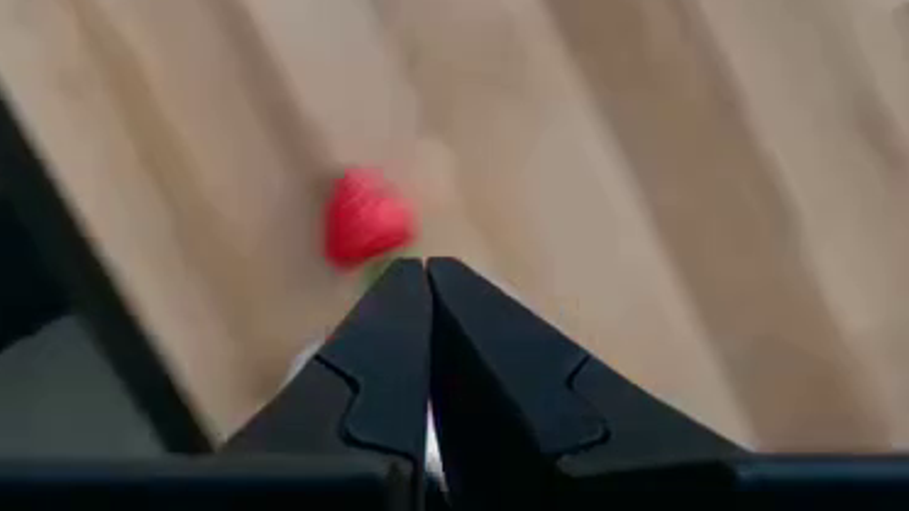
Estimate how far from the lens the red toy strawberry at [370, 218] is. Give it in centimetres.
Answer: The camera is 26.0cm from the red toy strawberry at [370, 218].
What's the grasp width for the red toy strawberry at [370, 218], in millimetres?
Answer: 29mm
